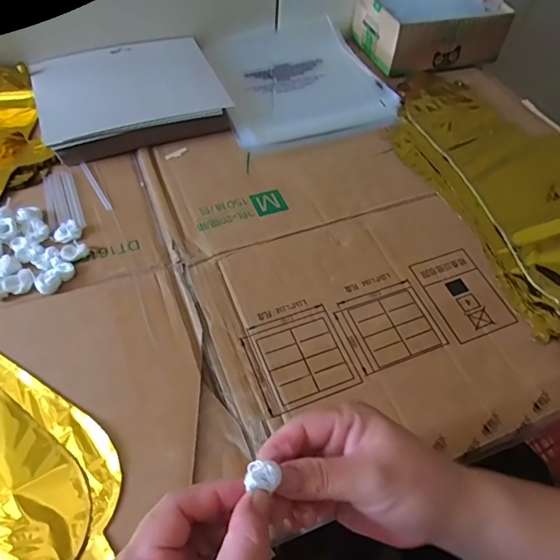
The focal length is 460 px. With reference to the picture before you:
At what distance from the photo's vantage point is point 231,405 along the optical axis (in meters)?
0.368

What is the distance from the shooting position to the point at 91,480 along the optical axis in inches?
12.79

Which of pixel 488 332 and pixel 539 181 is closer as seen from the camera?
pixel 488 332

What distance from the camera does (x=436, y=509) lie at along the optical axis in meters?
0.256

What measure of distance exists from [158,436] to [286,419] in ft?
0.321

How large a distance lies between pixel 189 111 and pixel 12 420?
14.59 inches

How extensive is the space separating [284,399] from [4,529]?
20.7cm

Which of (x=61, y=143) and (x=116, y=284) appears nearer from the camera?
(x=116, y=284)

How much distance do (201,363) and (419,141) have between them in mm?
385

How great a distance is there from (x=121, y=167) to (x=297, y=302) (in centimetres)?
26.4

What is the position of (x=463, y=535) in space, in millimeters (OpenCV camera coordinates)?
(107, 149, 269)

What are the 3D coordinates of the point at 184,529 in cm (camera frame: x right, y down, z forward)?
(-4.5, 11.8, 21.8)

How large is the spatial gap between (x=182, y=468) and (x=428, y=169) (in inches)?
16.18

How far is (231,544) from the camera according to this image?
0.212 meters

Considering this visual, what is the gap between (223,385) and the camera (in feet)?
1.237

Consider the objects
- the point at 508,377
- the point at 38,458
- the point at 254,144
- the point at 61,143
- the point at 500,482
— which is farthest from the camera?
the point at 254,144

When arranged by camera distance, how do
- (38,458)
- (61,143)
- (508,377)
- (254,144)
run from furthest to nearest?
(254,144) > (61,143) > (508,377) > (38,458)

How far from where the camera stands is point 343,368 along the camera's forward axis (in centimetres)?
39.2

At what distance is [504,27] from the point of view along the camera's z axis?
0.645 metres

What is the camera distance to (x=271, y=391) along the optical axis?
0.376 m

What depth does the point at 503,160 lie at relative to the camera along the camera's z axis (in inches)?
26.49

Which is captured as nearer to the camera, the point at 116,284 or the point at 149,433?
the point at 149,433

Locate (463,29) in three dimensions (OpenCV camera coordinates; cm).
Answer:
(24.6, -33.6, 62.1)
